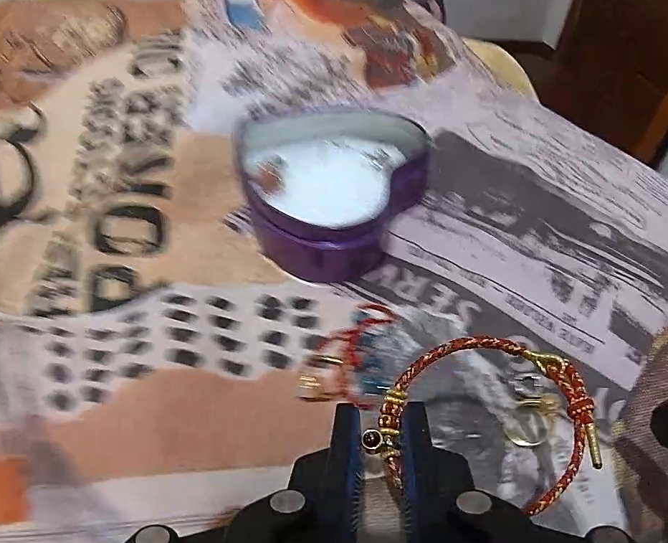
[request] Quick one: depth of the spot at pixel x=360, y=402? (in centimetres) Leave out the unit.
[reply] 16
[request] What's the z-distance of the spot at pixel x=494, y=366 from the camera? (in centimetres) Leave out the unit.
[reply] 16
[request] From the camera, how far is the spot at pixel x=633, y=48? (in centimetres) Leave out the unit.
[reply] 138
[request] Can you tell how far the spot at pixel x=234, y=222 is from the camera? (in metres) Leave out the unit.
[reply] 0.22
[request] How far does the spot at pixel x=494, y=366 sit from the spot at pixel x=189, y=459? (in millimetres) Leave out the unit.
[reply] 117
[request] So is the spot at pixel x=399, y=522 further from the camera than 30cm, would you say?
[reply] no
